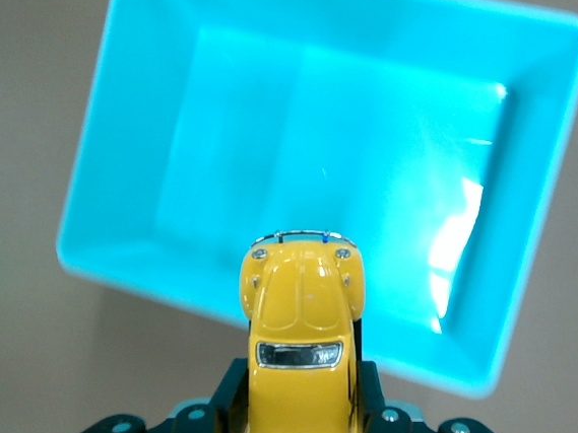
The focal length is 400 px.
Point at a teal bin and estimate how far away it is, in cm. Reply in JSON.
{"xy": [393, 118], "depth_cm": 34.6}
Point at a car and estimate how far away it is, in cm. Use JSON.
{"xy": [301, 279], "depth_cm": 14.4}
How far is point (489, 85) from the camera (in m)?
0.333
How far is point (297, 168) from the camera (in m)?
0.360
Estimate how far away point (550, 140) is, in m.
0.257
